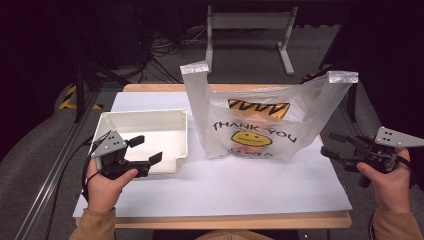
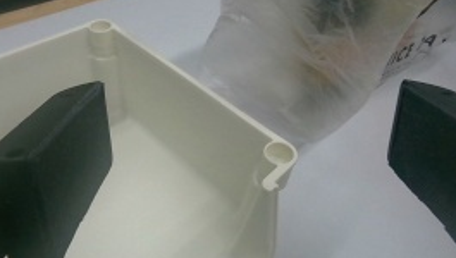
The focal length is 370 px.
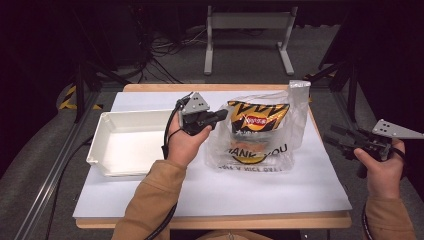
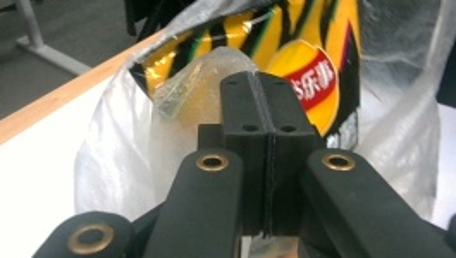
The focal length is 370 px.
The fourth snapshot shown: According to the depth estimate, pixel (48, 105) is 44.2 cm from the camera.
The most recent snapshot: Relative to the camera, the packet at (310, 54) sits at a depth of 20.2 cm.
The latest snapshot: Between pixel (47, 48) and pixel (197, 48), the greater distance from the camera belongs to pixel (47, 48).
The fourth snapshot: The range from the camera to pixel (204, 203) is 6.6 cm.
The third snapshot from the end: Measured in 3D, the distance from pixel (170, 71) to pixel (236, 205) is 10.4 cm.
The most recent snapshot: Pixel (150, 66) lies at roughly 16.5 cm from the camera.
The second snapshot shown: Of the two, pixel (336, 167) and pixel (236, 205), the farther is pixel (336, 167).
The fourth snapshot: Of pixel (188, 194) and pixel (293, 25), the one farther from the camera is pixel (293, 25).
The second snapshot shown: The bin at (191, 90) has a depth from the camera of 24.8 cm.
